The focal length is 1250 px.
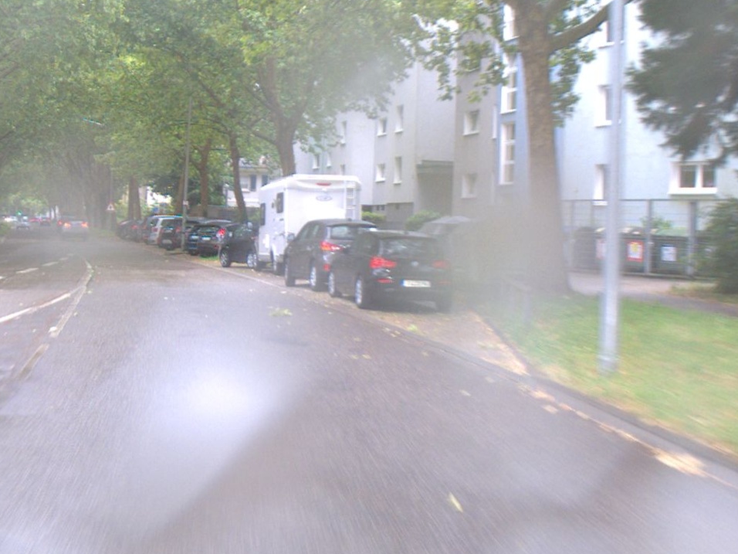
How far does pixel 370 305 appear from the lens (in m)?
23.0

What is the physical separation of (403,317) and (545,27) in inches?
269

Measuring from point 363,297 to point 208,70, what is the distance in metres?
30.6

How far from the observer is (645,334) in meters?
15.6

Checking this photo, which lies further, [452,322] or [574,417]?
[452,322]

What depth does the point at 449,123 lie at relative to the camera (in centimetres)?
6751

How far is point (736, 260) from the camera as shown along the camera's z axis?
86.9ft

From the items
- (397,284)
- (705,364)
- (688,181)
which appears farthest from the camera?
(688,181)

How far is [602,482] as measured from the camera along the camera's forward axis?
7.50m

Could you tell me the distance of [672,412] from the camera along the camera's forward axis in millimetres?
9429

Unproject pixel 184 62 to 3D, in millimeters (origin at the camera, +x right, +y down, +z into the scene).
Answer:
(-7771, -8619, 51849)

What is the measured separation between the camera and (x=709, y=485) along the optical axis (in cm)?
748

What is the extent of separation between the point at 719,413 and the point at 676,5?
1791 centimetres

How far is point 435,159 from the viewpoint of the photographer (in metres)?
67.5

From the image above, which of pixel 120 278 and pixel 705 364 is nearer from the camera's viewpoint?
pixel 705 364

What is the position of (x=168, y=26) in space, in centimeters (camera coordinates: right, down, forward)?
(-821, -977, 5037)

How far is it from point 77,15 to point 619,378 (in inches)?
1309

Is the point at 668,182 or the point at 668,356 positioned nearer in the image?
the point at 668,356

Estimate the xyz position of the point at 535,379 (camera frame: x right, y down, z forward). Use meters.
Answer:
(1.62, 0.95, 12.36)

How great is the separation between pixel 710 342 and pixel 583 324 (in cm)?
266

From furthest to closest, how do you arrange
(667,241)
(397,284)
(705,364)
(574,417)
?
1. (667,241)
2. (397,284)
3. (705,364)
4. (574,417)

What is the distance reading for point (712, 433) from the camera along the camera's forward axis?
28.7 ft

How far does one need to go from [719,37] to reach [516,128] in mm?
18577
